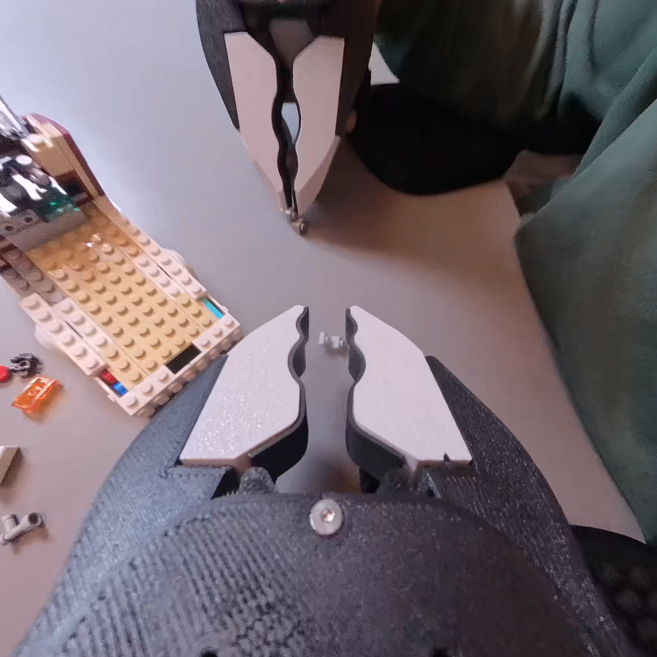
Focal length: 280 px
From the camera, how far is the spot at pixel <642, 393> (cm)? 17.2 centimetres
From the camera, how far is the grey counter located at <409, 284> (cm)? 21.4 centimetres
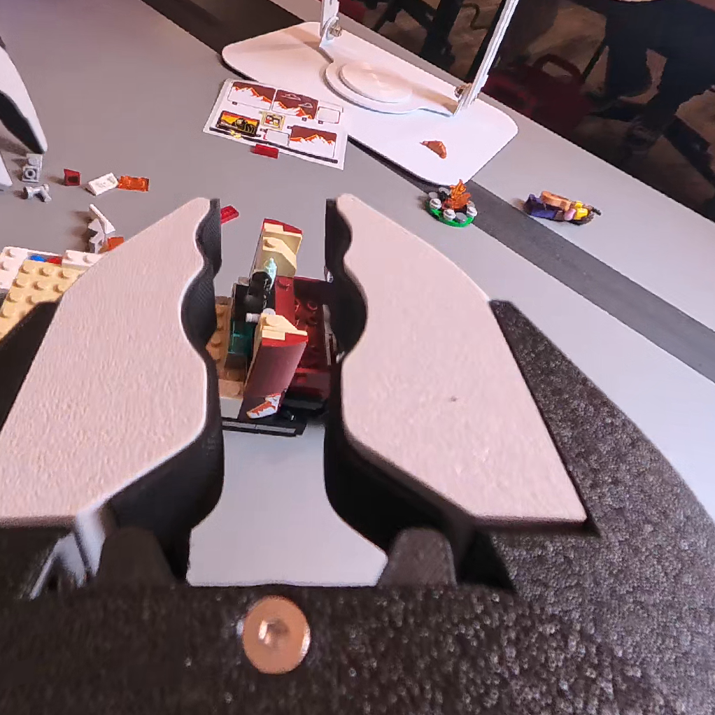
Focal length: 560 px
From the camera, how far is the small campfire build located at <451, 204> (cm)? 36.3 centimetres
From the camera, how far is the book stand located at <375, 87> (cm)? 42.8 centimetres
